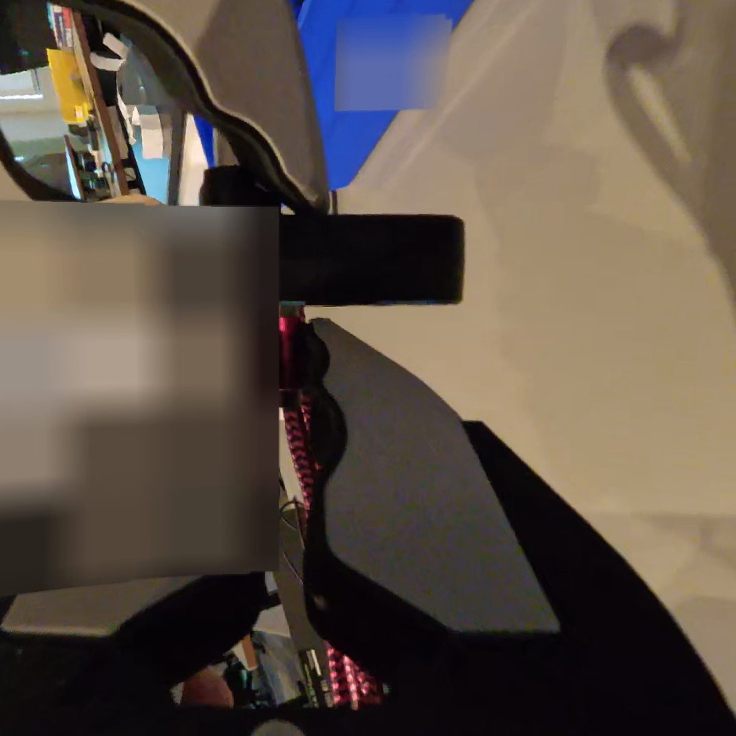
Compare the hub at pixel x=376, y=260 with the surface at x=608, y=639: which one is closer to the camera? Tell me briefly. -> Going with the surface at x=608, y=639.
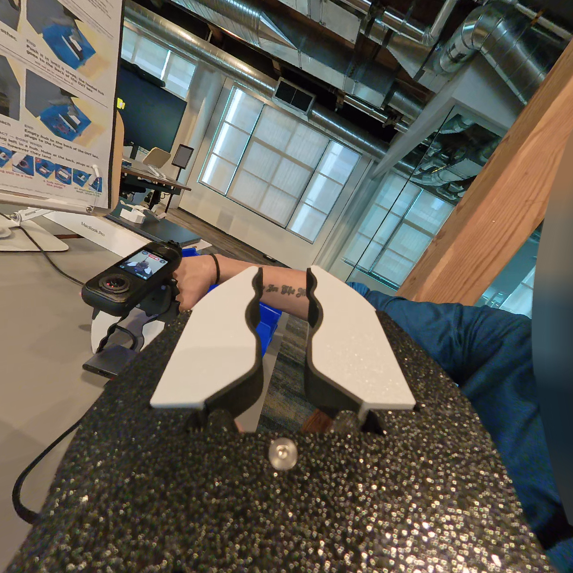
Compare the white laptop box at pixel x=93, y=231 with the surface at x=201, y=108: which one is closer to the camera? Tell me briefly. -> Going with the white laptop box at pixel x=93, y=231.
